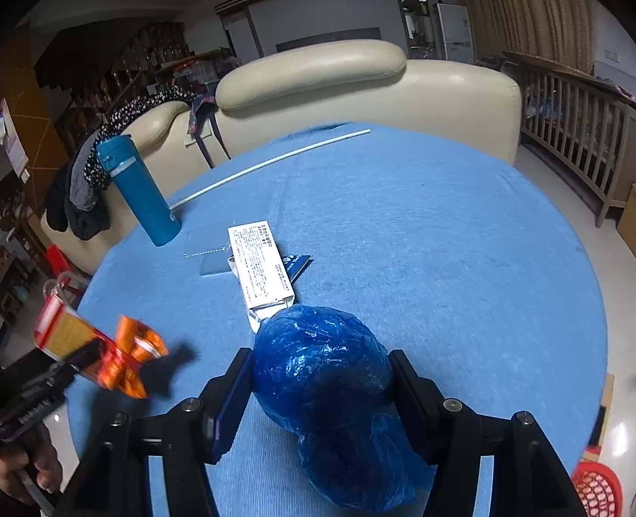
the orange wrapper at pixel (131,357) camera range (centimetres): 16.2
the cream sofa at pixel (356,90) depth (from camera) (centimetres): 58.1
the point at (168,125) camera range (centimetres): 70.0
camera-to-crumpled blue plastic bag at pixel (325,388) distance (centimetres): 9.1
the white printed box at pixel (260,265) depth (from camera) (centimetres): 25.8
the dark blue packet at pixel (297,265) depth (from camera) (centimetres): 29.4
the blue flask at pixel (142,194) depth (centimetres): 36.7
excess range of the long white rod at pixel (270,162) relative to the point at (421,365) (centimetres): 38.2
